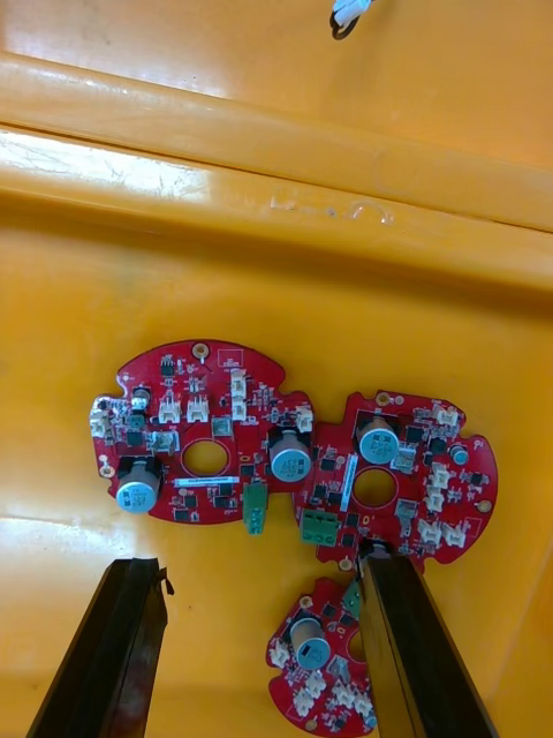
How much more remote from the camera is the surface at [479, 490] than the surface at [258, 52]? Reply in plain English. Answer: 37 millimetres, approximately.
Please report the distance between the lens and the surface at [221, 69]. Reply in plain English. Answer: About 163 millimetres from the camera.
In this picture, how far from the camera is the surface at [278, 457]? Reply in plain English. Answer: It's 176 millimetres away.
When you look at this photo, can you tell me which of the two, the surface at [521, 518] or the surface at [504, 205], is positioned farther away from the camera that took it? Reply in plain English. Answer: The surface at [521, 518] is more distant.
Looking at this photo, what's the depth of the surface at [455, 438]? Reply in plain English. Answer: It's 196 millimetres away.
